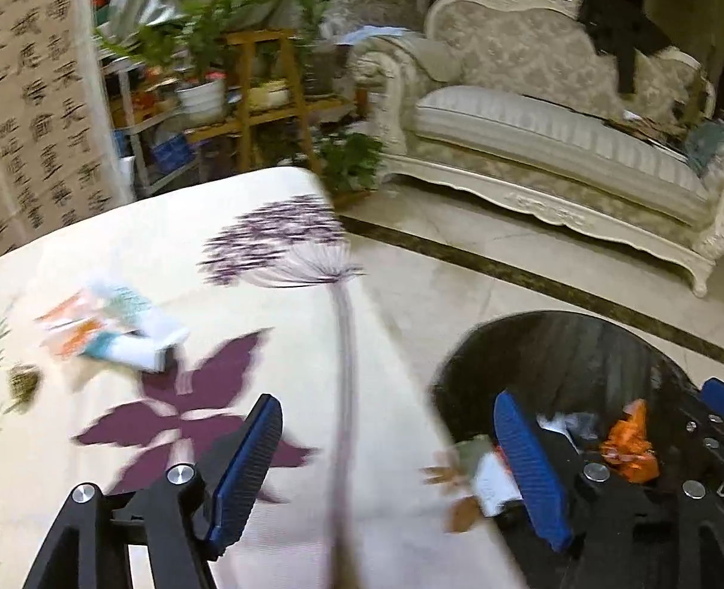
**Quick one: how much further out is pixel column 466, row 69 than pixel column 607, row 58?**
It's 0.40 meters farther away.

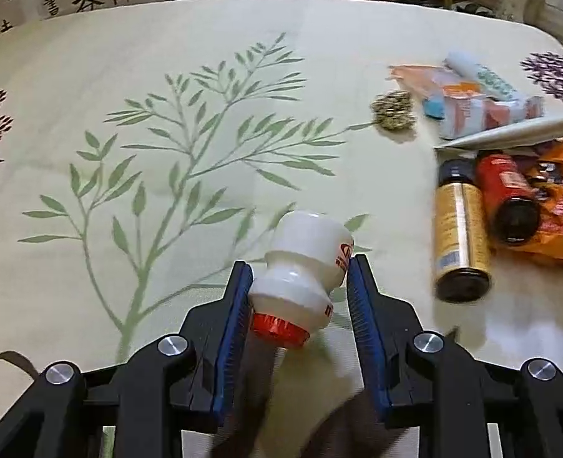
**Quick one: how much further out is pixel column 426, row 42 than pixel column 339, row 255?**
It's 0.19 meters farther away.

